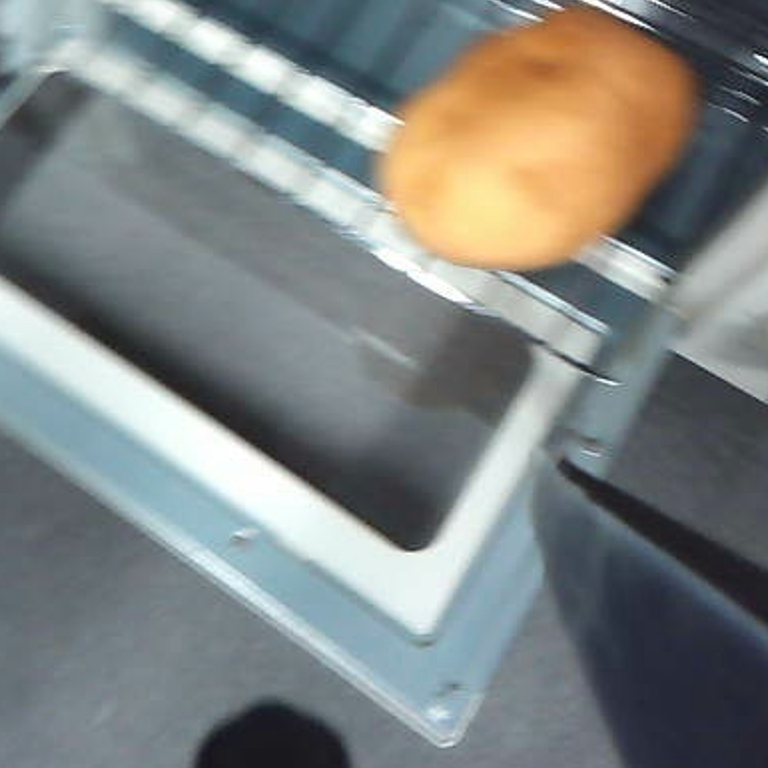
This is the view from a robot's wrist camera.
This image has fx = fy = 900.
(1) Does the extended centerline of the gripper come within 0.04 meters of the potato? Write 1 for yes and 0 for no.
Solution: 0
(2) Along the approach direction, how far must the gripper still advance to reach the potato? A rough figure will do.
Solution: 0.13 meters
